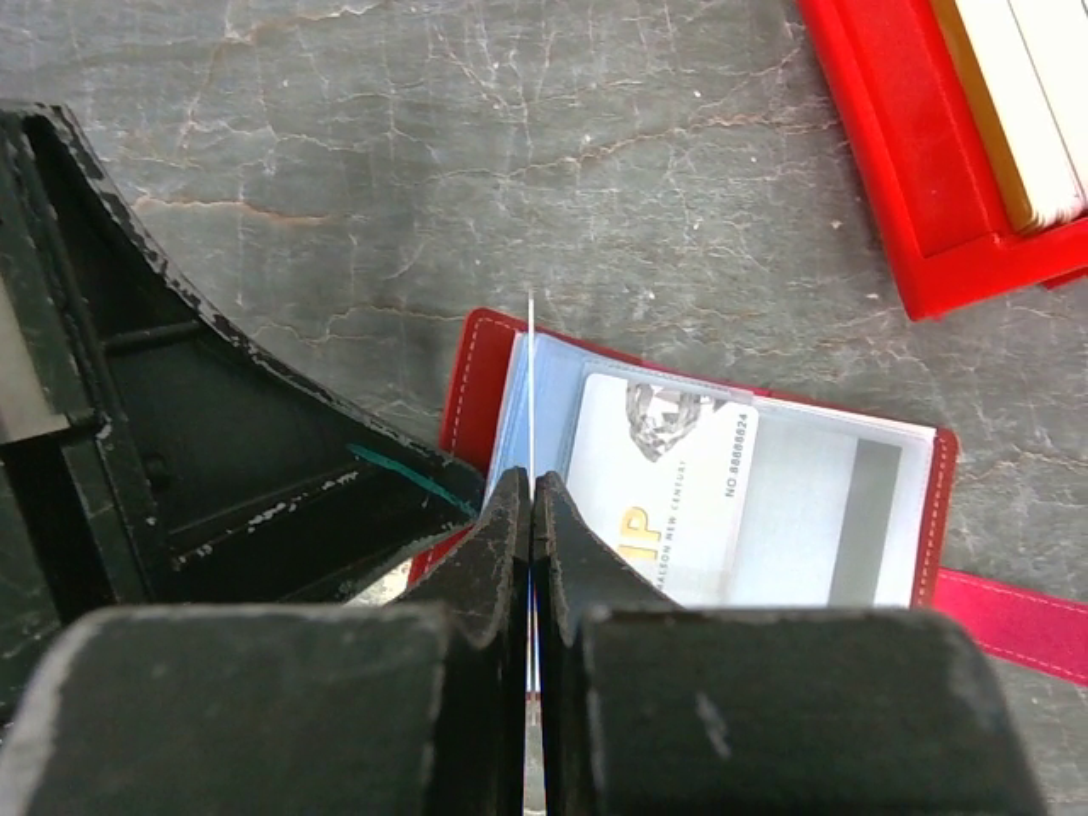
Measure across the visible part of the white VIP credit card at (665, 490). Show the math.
Real size ≈ 5.2 cm
Edges: (567, 471), (741, 505)
Size in the image = √((741 − 567)² + (505 − 471)²) = 177 px
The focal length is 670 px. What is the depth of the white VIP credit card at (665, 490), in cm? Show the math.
Depth = focal length × real size ÷ size in the image = 670 × 5.2 ÷ 177 = 19.7 cm
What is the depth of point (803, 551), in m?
0.197
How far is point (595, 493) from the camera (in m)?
0.184
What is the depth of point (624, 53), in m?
0.224
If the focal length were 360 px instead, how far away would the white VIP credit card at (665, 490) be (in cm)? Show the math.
Depth = focal length × real size ÷ size in the image = 360 × 5.2 ÷ 177 = 10.6 cm
